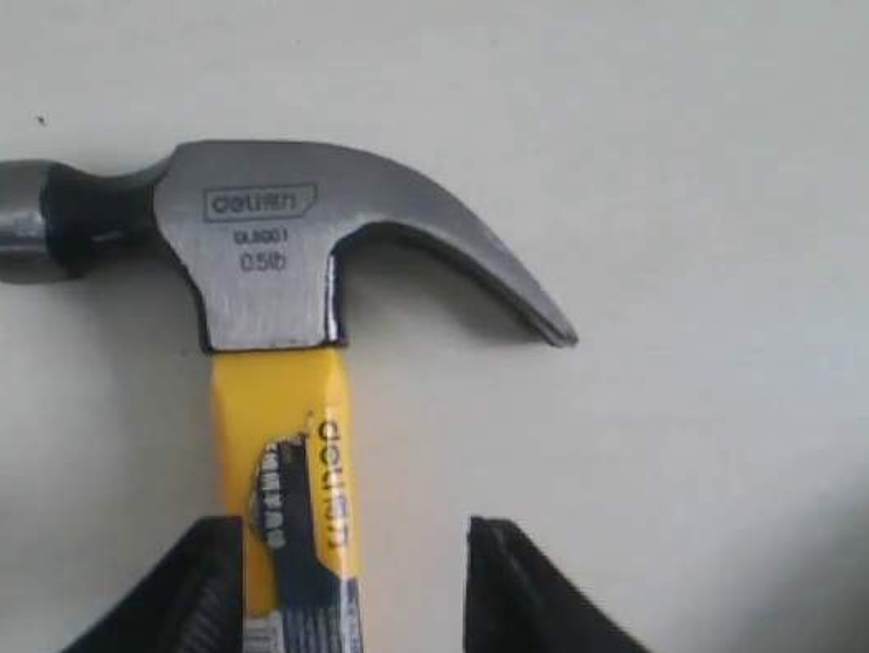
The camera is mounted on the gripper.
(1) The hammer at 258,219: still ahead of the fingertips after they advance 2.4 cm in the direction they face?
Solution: Yes.
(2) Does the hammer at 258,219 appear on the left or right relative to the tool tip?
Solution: left
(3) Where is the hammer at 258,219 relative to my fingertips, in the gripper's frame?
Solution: 1.8 cm to the left, 4.6 cm up, 3.8 cm forward.
